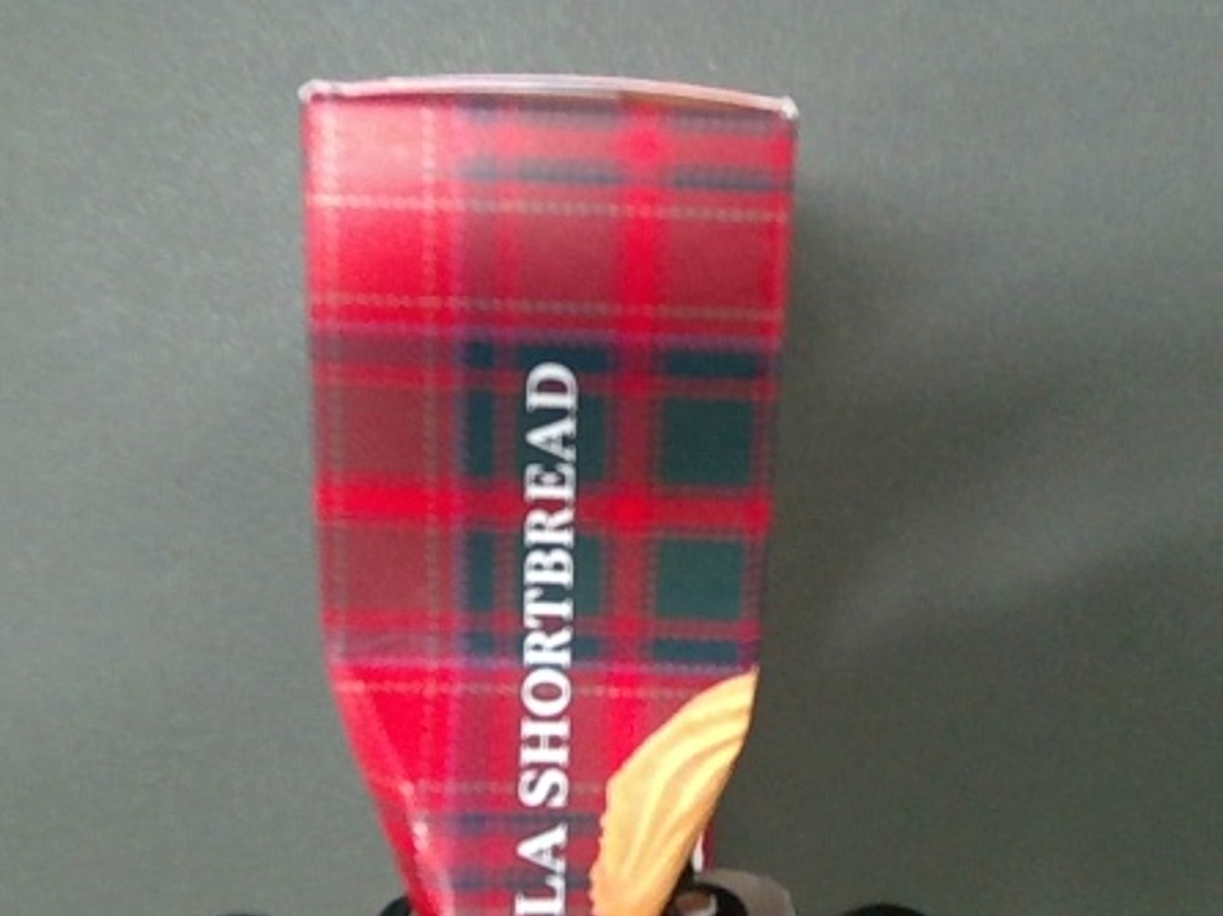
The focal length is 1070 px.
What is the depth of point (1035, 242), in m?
0.19
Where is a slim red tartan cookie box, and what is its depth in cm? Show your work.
Pixel: (549, 256)
Edge pixels: (324, 596), (758, 596)
Span in pixels = 758 - 324 = 434 px
Actual span ≈ 3.7 cm
Distance = focal length * actual span / span in pixels = 1070 * 3.7 / 434 = 9.1 cm
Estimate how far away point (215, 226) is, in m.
0.20
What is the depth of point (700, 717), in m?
0.09
